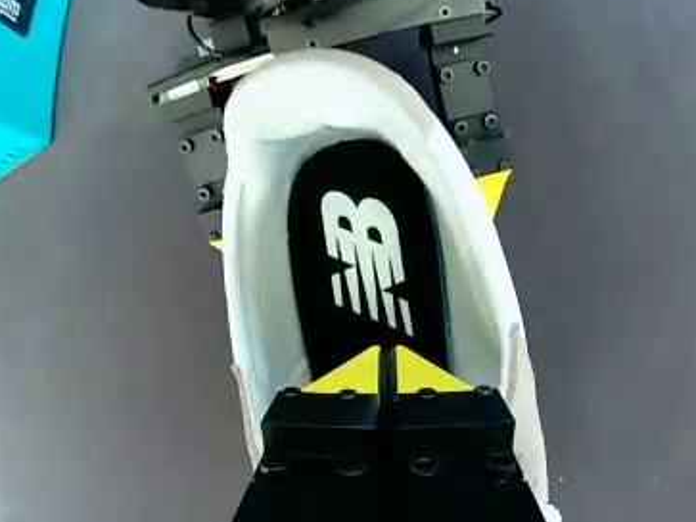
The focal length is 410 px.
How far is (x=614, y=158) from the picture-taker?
176 mm

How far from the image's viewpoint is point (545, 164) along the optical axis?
7.22 inches

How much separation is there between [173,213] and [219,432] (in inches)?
4.99

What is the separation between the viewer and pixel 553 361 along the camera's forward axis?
0.182 m

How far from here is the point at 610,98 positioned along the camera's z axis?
0.176 meters

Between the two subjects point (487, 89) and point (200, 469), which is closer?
point (487, 89)

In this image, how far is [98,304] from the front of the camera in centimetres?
22.7

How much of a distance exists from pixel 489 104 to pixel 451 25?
3.3cm

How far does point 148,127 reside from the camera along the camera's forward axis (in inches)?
8.78

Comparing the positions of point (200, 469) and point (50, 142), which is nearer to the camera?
point (200, 469)

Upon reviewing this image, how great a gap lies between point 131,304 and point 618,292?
0.273 m

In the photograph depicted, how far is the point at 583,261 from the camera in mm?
180

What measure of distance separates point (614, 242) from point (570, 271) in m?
0.030

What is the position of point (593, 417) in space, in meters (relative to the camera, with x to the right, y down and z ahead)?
(0.126, 0.090, 0.177)

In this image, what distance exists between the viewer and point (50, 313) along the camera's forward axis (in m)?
0.236

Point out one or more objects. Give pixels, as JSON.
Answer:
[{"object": "insole", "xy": [365, 263]}]

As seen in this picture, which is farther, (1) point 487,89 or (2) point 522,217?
(2) point 522,217

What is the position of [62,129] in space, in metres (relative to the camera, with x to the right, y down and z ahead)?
(-0.219, -0.086, 0.239)
